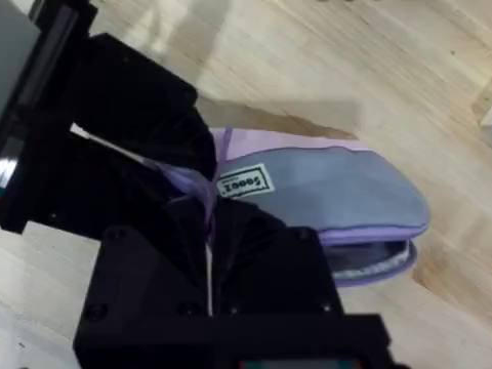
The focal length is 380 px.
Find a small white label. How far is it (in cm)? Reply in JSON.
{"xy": [243, 182], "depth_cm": 21.3}
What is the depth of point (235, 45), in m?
0.334
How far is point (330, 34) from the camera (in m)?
0.335
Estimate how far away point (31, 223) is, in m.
0.345
